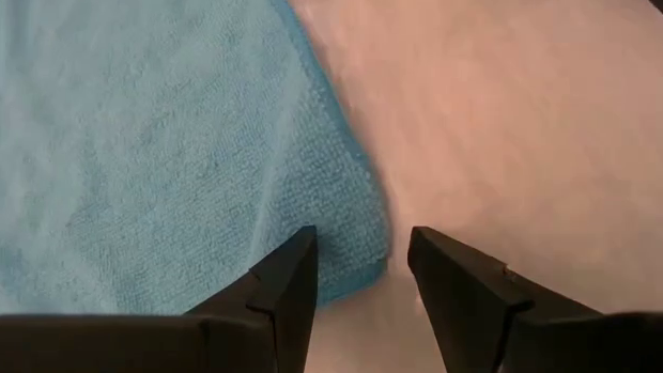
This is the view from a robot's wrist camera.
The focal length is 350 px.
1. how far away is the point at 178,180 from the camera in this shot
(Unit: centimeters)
Approx. 15 cm.
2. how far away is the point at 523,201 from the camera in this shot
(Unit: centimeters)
Approx. 10 cm.
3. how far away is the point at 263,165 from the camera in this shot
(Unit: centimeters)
Approx. 14 cm.
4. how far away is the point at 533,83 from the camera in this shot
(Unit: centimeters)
Approx. 10 cm.
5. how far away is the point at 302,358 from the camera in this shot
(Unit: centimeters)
Approx. 8 cm.
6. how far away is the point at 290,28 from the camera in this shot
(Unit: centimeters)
Approx. 14 cm.
